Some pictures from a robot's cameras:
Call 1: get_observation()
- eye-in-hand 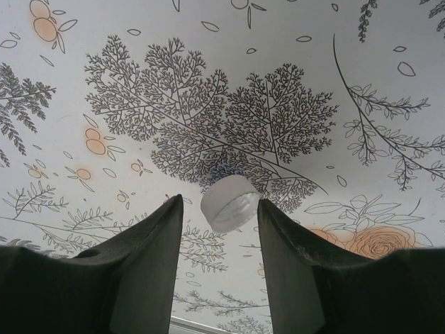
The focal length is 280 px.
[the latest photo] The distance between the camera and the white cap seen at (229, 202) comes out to 137mm.
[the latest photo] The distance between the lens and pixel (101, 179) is 169mm.
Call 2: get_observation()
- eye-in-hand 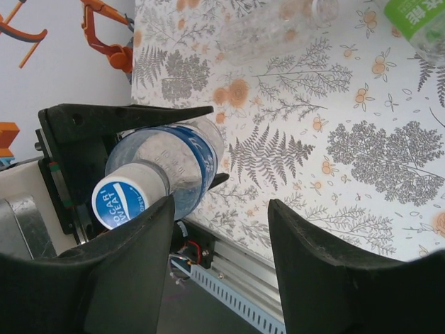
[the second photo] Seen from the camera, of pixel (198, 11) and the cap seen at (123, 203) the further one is pixel (198, 11).
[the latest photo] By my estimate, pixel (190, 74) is 547mm from the camera.
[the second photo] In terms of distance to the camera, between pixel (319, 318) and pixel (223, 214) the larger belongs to pixel (223, 214).
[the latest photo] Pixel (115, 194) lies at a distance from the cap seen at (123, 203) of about 6mm.
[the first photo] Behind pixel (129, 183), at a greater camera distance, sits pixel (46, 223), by 32mm.
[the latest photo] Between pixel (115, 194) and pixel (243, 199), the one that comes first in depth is pixel (115, 194).
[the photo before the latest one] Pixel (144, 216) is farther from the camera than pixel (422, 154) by 50mm.
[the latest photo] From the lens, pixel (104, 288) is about 63mm away.
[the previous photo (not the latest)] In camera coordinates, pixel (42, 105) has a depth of 145mm.
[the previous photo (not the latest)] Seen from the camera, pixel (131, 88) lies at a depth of 133mm.
